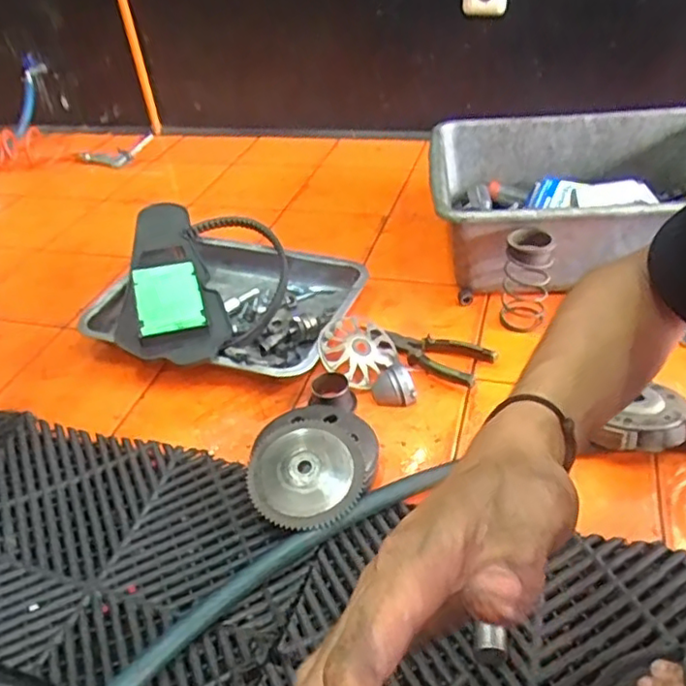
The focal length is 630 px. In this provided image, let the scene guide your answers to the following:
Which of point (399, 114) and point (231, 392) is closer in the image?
point (231, 392)

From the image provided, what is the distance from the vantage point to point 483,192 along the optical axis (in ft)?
3.34

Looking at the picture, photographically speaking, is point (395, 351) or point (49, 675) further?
point (395, 351)

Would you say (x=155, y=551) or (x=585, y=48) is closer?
(x=155, y=551)

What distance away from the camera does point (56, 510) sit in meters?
0.67

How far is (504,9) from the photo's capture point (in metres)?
1.17

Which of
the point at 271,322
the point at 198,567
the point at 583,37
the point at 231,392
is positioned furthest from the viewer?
the point at 583,37

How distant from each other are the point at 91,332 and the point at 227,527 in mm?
355

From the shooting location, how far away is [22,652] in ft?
1.78

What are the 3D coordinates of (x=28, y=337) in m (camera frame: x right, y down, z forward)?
(-0.464, -0.008, 0.927)

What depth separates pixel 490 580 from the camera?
17.5cm

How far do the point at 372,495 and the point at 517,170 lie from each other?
2.165 feet

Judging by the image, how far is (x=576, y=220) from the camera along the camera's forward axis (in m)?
0.78

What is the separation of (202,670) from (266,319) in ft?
1.47

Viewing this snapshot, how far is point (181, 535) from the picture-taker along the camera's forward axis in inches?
24.75

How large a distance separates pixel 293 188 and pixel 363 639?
3.599ft

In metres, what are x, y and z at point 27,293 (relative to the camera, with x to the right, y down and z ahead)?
(-0.533, -0.084, 1.061)

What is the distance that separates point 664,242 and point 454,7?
937 millimetres

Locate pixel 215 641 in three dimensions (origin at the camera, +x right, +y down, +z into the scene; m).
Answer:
(-0.109, 0.256, 0.538)

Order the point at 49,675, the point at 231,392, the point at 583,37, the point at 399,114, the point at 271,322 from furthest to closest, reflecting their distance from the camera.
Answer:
the point at 399,114 → the point at 583,37 → the point at 271,322 → the point at 231,392 → the point at 49,675

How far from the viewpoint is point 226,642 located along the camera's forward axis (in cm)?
53.7

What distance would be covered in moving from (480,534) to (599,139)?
936mm

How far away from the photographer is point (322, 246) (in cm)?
105.6
